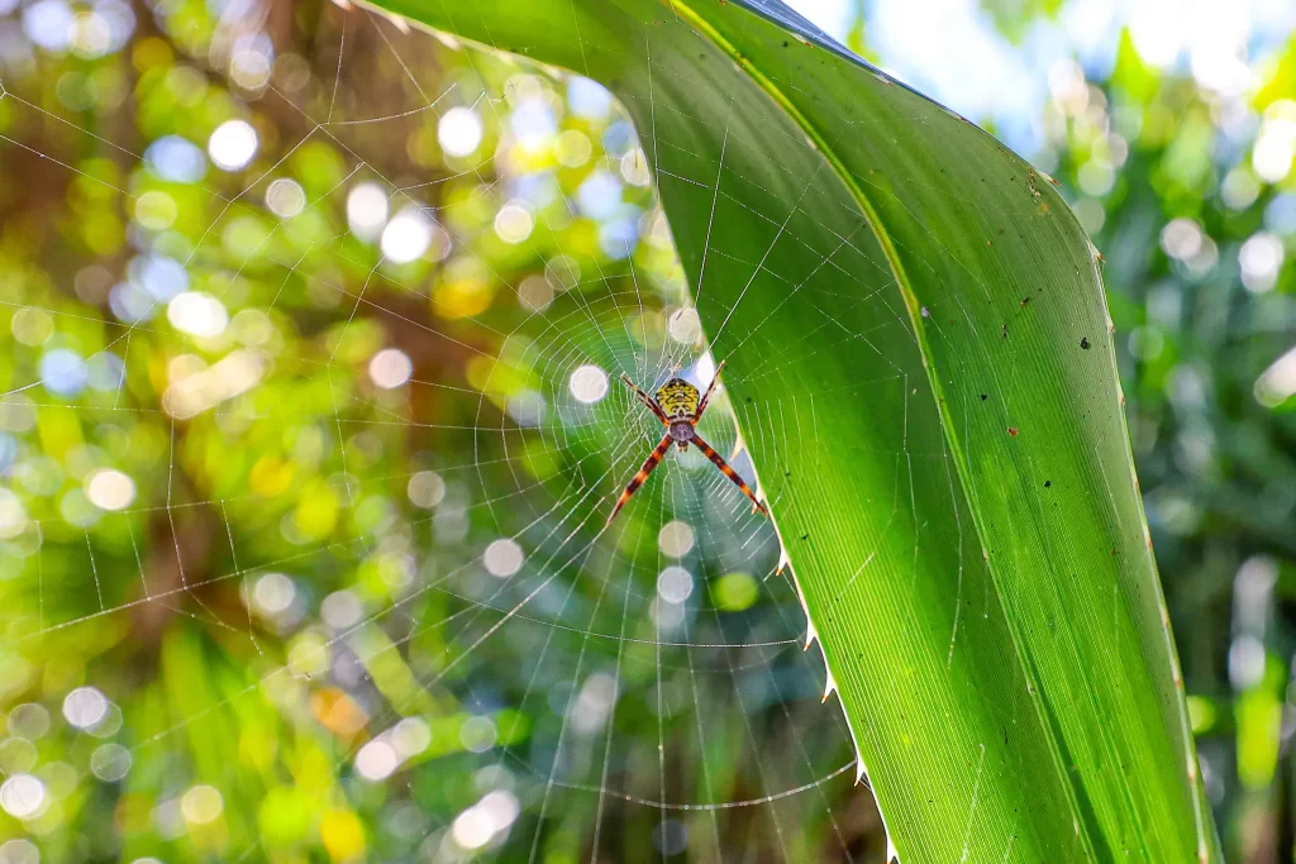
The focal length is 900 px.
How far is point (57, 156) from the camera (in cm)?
24.4
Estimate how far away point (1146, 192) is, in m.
0.253
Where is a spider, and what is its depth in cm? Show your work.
Position in the image: (680, 433)
Opposite edges: (666, 382), (761, 511)
Size in the image = √((761 − 666)² + (511 − 382)²) = 160 px
Actual size ≈ 4.4 cm
Depth = focal length × actual size ÷ size in the image = 900 × 4.4 ÷ 160 = 24.8 cm
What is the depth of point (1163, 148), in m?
0.254
